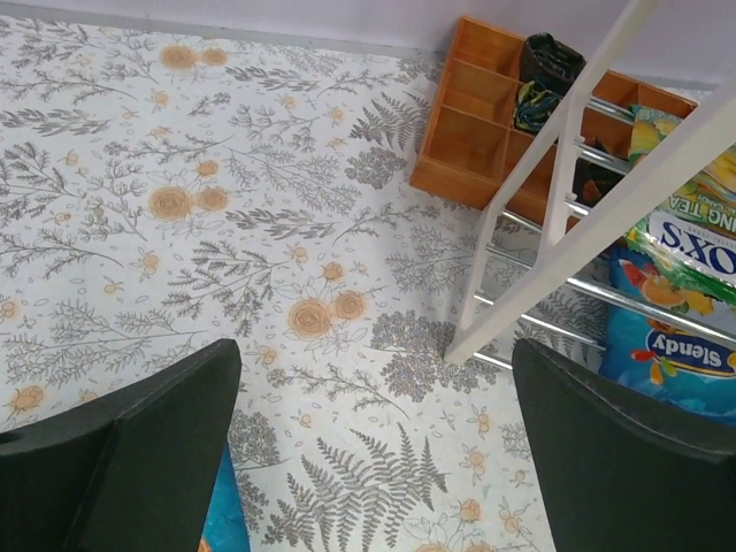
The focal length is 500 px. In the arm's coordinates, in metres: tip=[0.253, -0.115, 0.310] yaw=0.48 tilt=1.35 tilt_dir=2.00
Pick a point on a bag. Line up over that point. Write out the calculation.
Bag: at (720, 384)
Where the gripper would land: (303, 464)
Error right in the image: about 0.363 m
Error up in the image: about 0.067 m
Image right, in the arm's axes = (cos(yaw), sin(yaw)) = (cos(0.48), sin(0.48)) = (0.887, 0.462)
Image up, in the arm's axes = (-sin(yaw), cos(yaw)) = (-0.462, 0.887)
Move = error right * image right + error up * image up = 0.363 * (0.887, 0.462) + 0.067 * (-0.462, 0.887) = (0.291, 0.227) m
Target = tip + move = (0.253, -0.115) + (0.291, 0.227) = (0.544, 0.112) m
Distance to move = sqrt(0.291^2 + 0.227^2) = 0.369 m
Lined up before the move (within 0.02 m)? 0.369 >= 0.02, so no
